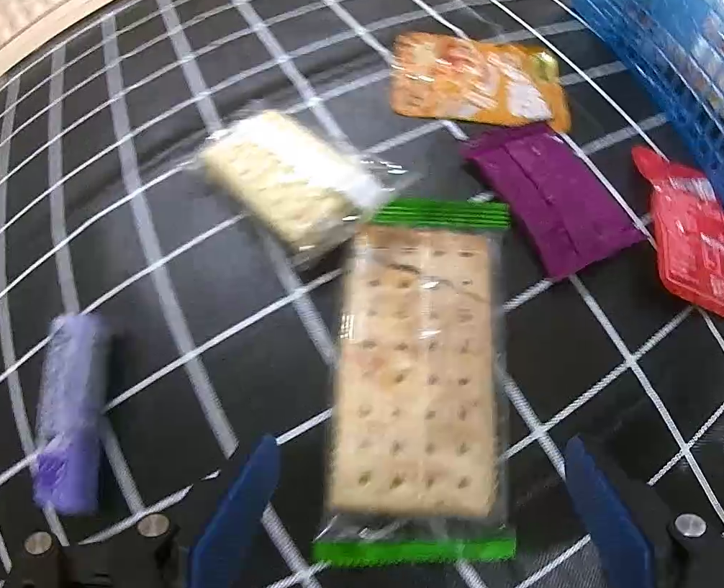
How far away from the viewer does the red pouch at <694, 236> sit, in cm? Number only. 16.7
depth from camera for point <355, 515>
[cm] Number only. 14.1
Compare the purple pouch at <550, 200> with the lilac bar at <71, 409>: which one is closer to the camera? lilac bar
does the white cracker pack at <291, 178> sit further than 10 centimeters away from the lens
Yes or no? Yes.
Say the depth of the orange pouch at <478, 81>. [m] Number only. 0.209
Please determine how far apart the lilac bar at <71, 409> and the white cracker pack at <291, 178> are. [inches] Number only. 5.1
